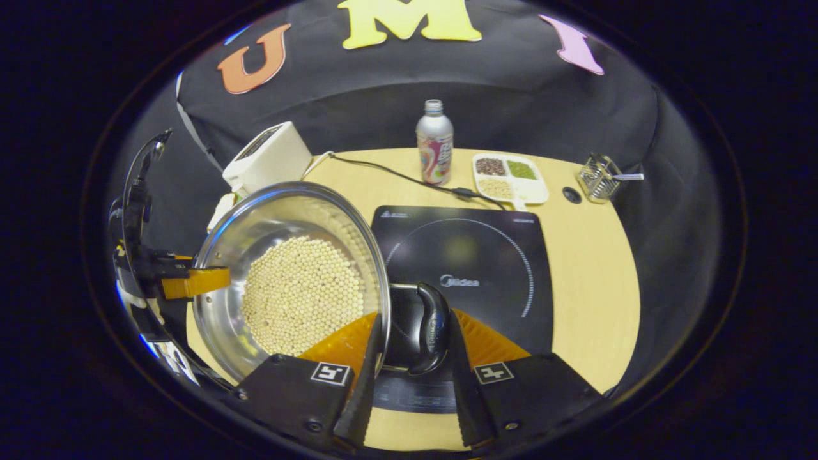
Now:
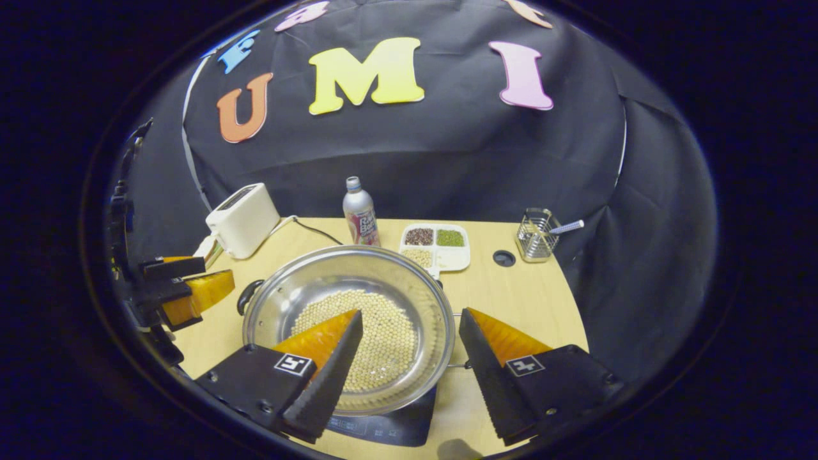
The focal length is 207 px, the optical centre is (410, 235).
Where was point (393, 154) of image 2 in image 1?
[450, 84]
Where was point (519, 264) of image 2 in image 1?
[585, 203]
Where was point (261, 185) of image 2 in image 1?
[287, 124]
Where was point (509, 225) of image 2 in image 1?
[569, 164]
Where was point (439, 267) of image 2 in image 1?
[520, 199]
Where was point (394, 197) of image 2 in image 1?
hidden
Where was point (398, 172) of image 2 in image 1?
[454, 102]
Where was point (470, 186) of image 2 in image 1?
[526, 123]
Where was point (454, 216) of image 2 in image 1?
[508, 150]
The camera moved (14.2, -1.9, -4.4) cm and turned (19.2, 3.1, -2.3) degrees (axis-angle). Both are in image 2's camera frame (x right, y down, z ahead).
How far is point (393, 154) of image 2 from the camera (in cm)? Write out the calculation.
Match in image 1: (450, 84)
Lens distortion: too large to triangulate
Depth ~ 56.4 cm
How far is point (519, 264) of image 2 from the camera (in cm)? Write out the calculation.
Match in image 1: (585, 203)
Lens distortion: too large to triangulate
Depth ~ 42.1 cm
